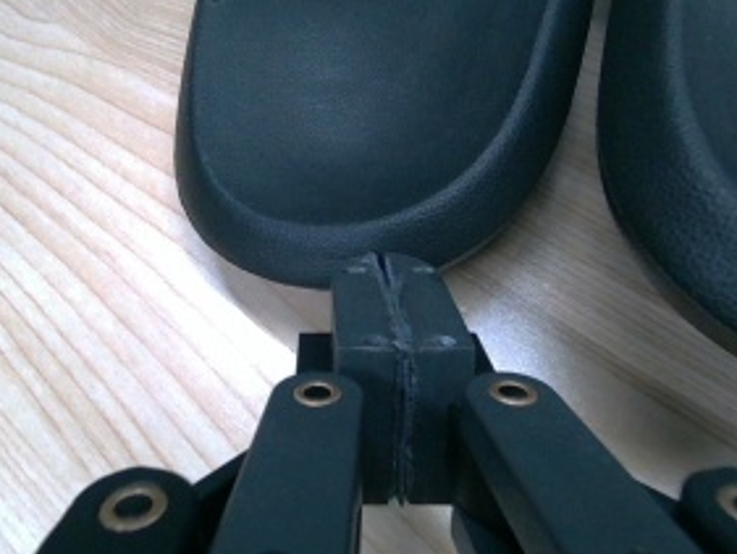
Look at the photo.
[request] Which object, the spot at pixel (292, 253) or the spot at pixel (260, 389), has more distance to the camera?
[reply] spot at pixel (260, 389)
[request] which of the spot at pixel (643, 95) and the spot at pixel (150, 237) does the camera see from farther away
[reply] spot at pixel (150, 237)
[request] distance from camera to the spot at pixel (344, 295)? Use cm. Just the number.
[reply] 8.9
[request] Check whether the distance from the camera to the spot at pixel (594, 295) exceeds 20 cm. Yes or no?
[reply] No.
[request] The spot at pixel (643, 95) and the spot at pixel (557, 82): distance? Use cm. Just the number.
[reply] 1.6
